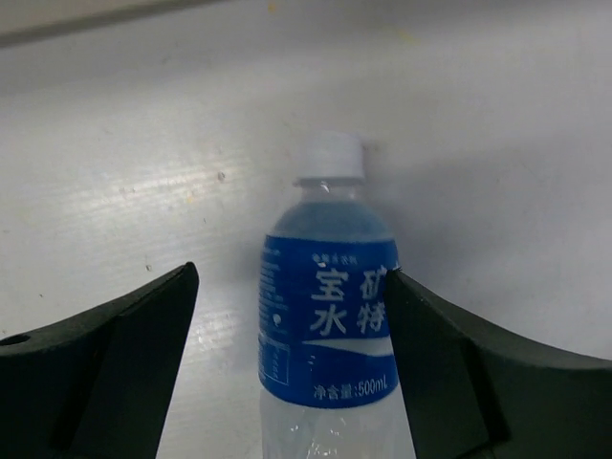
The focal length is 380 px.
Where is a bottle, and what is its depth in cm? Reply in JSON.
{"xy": [330, 399], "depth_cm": 13.4}
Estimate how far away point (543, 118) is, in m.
0.201
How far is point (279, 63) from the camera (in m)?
0.195
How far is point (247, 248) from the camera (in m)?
0.204
